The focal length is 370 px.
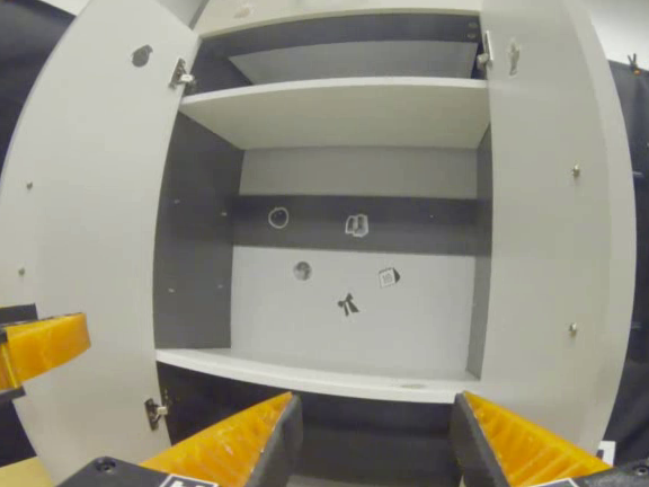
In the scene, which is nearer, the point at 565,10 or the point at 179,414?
the point at 565,10

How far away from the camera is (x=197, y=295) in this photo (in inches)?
23.68

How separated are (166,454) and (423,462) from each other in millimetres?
546

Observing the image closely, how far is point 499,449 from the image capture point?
0.091 metres

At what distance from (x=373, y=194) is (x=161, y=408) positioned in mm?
549

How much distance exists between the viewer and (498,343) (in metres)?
0.294

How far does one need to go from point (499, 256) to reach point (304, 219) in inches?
16.68

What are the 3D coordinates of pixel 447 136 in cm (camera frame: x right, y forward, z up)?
(20.1, 55.8, 20.6)

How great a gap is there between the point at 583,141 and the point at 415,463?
1.895ft

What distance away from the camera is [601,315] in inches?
4.51

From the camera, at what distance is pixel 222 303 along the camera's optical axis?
0.676 meters

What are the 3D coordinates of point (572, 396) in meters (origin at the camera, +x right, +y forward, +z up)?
(0.114, 0.125, -0.081)

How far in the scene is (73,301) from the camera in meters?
0.347

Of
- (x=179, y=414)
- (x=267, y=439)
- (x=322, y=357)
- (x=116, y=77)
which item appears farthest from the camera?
(x=322, y=357)

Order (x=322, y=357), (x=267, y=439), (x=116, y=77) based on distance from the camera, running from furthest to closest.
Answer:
1. (x=322, y=357)
2. (x=116, y=77)
3. (x=267, y=439)

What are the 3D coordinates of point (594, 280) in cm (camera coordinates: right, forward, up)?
(11.6, 12.4, -1.7)

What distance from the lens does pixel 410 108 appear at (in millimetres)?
472

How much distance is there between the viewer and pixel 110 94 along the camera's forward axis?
1.226 feet

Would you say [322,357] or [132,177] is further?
[322,357]

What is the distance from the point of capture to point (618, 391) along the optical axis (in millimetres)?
689

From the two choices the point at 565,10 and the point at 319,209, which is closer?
the point at 565,10

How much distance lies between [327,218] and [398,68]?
0.349 m

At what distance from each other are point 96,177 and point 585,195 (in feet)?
1.578
